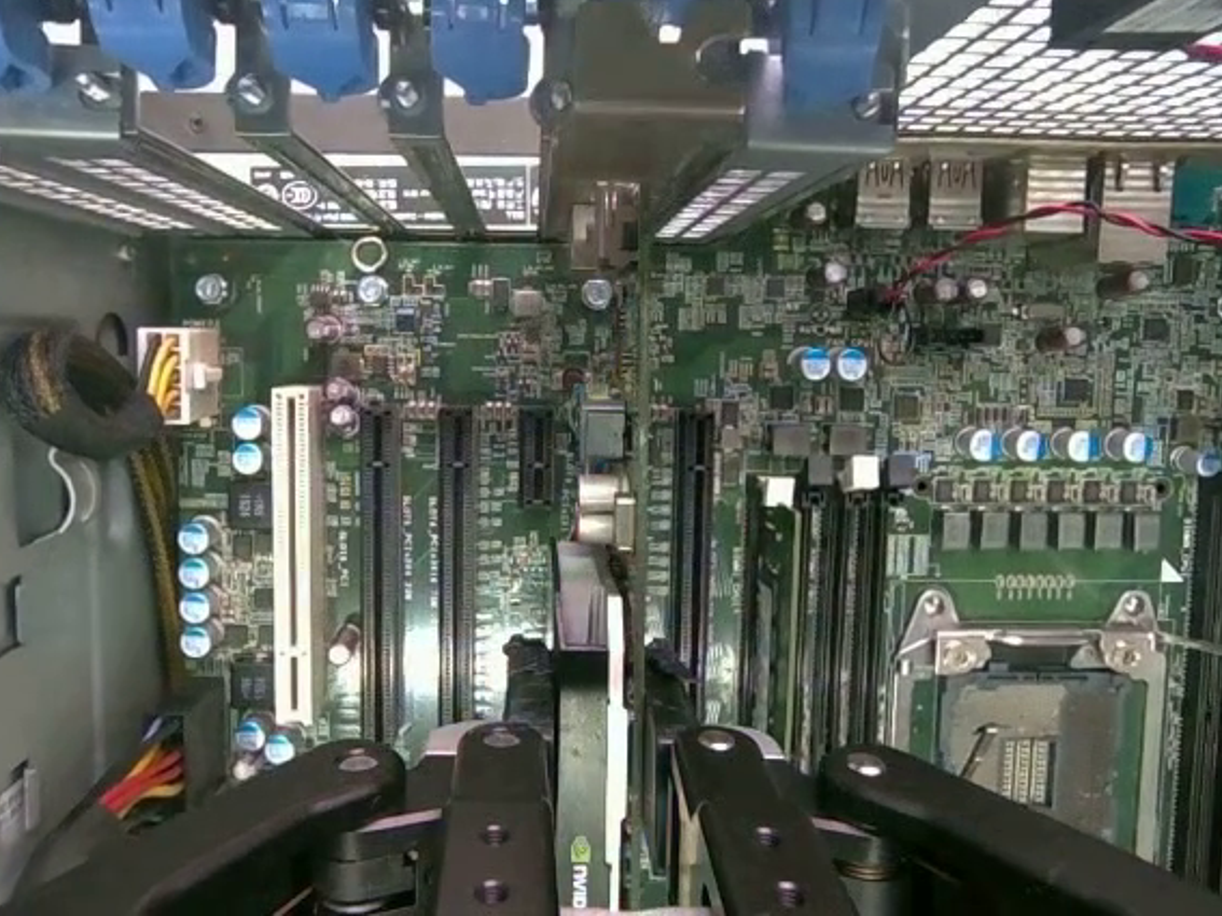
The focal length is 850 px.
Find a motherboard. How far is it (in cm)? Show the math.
Location: (914, 490)
Endpoints: (182, 430), (1197, 541)
Span in the image = √((1197 − 182)² + (541 − 430)²) = 1021 px
Real span ≈ 27.5 cm
Depth = focal length × real span ÷ span in the image = 850 × 27.5 ÷ 1021 = 22.9 cm
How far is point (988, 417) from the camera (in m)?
0.225
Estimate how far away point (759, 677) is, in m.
0.228
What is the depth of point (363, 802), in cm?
9.2
